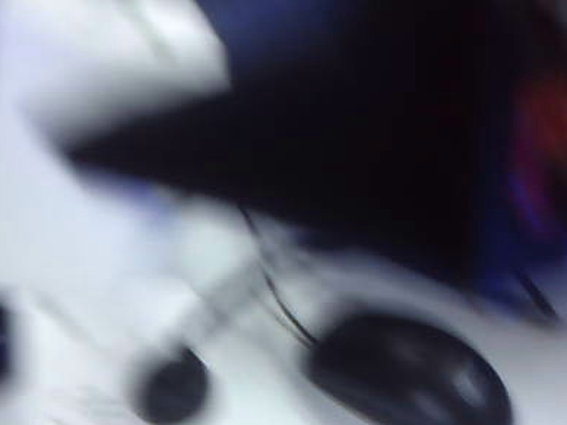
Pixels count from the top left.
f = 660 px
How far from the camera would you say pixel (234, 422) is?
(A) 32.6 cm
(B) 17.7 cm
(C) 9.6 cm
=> (A)
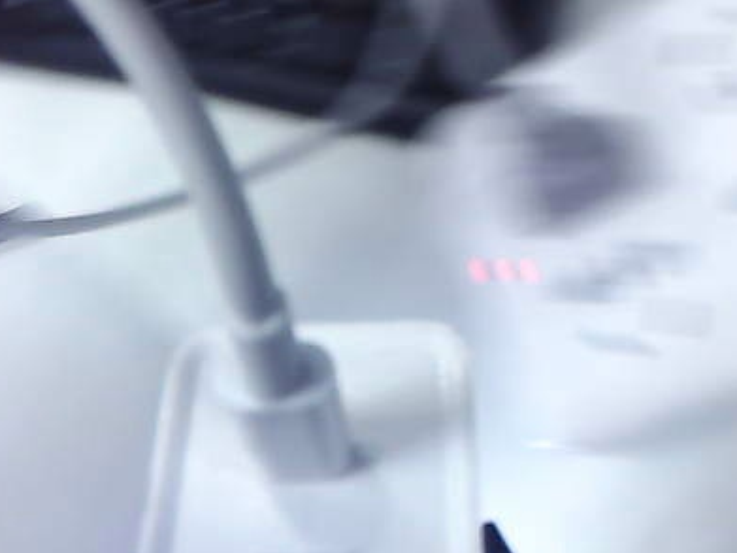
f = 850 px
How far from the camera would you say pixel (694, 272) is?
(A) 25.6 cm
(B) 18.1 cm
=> (B)
